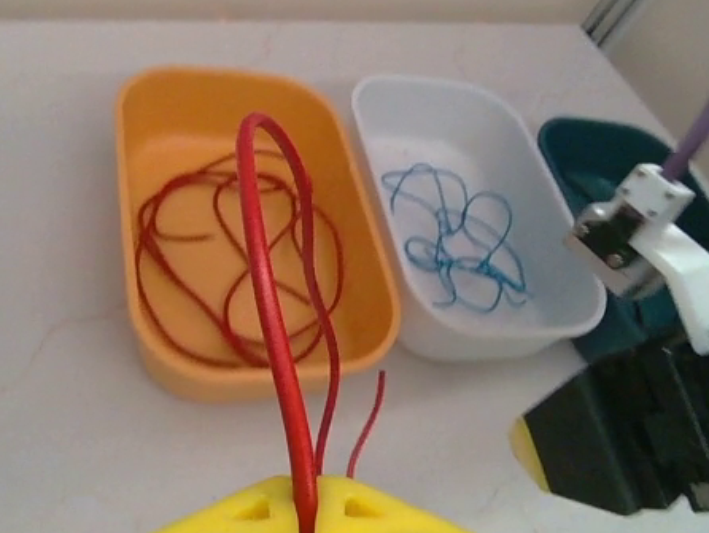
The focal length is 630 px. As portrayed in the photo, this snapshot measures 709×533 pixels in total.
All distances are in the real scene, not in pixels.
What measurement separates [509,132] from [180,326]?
1.081 feet

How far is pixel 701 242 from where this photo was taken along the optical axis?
1.882 feet

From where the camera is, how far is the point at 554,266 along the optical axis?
500 millimetres

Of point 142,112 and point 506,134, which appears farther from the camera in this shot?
point 506,134

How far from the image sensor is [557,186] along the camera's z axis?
51.3cm

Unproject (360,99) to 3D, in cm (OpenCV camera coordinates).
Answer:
(0.4, -13.4, 50.7)

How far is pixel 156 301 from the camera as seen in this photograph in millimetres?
398

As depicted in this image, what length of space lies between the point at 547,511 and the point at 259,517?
39.0 centimetres

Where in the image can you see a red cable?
(263, 282)

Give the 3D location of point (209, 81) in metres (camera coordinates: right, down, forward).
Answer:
(-0.107, -0.136, 0.455)

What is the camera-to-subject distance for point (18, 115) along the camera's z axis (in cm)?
44.5

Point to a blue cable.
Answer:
[458,239]

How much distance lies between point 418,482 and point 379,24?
1.595 feet

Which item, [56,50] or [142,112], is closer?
[142,112]

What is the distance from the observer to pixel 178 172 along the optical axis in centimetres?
46.5

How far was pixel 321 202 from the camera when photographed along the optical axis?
0.49 m

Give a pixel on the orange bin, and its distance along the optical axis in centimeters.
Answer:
[132, 107], 42.4 centimeters

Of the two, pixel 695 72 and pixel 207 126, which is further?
pixel 695 72

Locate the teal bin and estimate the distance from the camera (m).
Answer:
[569, 143], 0.600 m

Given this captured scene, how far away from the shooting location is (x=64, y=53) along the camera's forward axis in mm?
497

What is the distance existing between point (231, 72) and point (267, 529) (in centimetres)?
42.9

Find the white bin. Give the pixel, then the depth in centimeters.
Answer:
(426, 96), 54.4 centimeters
